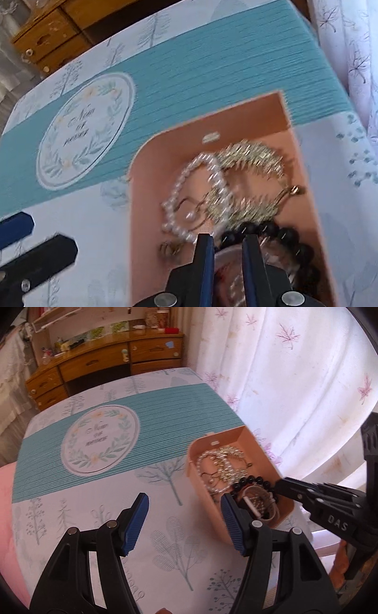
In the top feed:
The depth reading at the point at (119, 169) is 0.317 m.
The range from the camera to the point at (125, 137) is 0.343 m.
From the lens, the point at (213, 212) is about 0.224 m away.
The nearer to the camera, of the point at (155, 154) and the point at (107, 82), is the point at (155, 154).
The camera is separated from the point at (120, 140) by 0.344 m.
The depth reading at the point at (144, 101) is 0.364 m.
